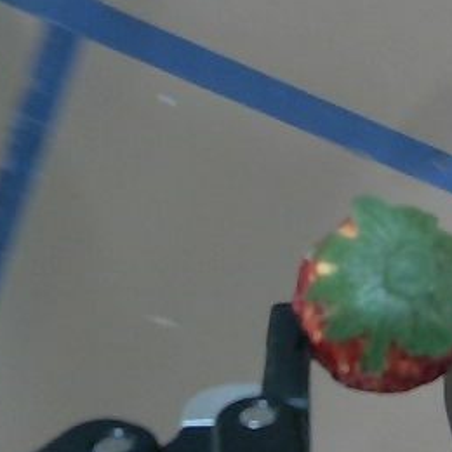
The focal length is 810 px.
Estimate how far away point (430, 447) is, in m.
0.25
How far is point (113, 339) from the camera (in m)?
0.23
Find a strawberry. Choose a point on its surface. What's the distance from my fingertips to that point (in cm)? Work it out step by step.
Where the fingertips would meet: pixel (380, 356), depth: about 15.9 cm
Strawberry: pixel (385, 319), depth: about 12.9 cm
Forward = object depth - fingertip depth = 12.9 - 15.9 = -3.0 cm
Right of the fingertips: about -0.1 cm
Down from the fingertips: about -1.3 cm
Total distance = sqrt(forward^2 + right^2 + down^2) = sqrt((-3.0)^2 + (-0.1)^2 + (-1.3)^2) = 3.3 cm
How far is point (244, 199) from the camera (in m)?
0.21
